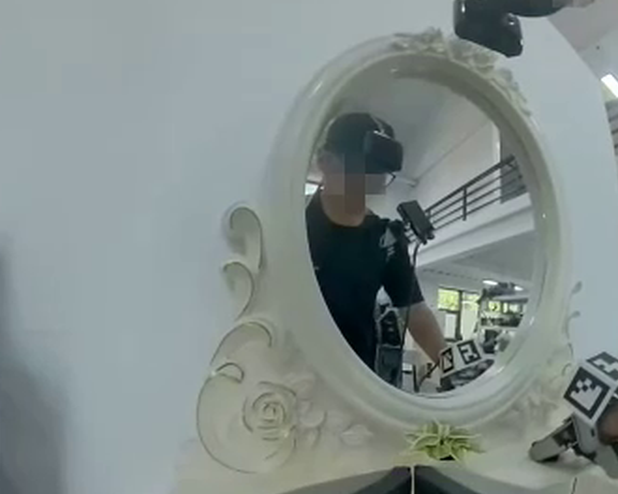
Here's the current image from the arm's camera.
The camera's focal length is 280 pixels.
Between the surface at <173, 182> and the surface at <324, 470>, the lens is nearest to the surface at <324, 470>.
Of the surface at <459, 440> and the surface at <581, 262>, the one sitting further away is the surface at <581, 262>.
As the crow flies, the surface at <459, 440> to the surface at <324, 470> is 178mm.
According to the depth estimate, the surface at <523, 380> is 327mm from the camera.
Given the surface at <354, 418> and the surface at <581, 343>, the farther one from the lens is the surface at <581, 343>.
